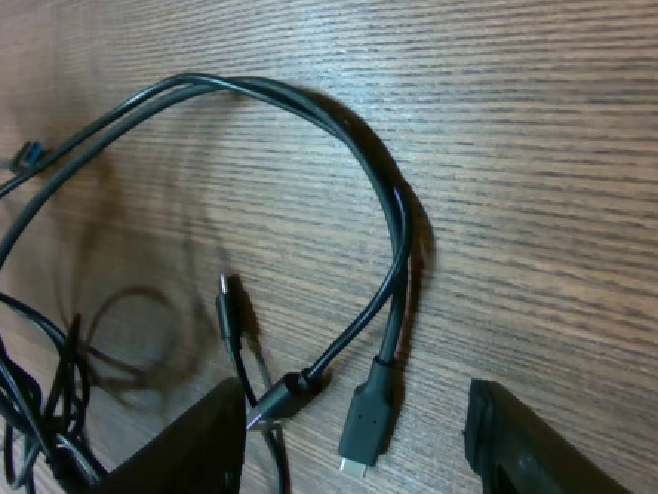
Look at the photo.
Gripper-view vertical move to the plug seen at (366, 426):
down
